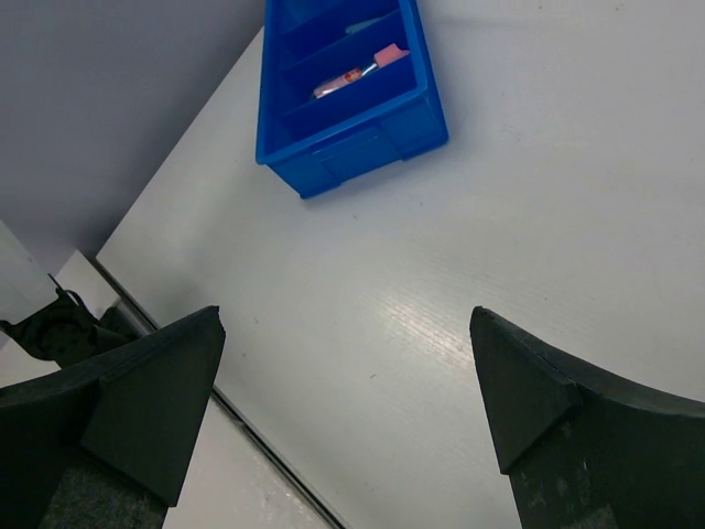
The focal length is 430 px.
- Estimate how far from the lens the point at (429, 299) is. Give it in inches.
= 15.6
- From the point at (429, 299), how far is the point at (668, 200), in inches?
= 8.1
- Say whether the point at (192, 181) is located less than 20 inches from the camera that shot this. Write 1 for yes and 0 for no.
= 0
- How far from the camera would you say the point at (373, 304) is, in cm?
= 42.2
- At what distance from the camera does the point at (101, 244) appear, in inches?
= 29.8
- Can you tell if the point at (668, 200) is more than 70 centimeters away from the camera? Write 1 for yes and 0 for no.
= 0
